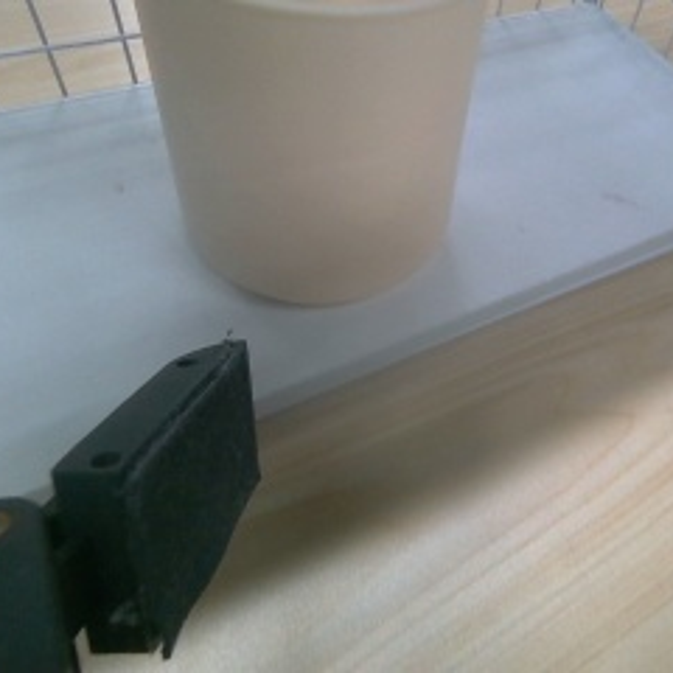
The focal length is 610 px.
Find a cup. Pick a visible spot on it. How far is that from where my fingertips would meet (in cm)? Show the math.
Where the fingertips would meet: pixel (475, 377), depth ≈ 11.4 cm
Cup: pixel (312, 88), depth ≈ 12.4 cm
Forward = object depth − fingertip depth = 12.4 − 11.4 = 1.0 cm
Right of the fingertips ≈ -3.2 cm
Down from the fingertips ≈ -5.8 cm
Straight-line distance = √(forward² + right² + down²) = √(1.0² + (-3.2)² + (-5.8)²) = 6.7 cm
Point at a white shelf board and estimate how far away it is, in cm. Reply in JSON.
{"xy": [23, 287], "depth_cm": 17.5}
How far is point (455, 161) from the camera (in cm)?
17.3
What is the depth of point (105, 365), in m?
0.16
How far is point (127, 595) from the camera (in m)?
0.07
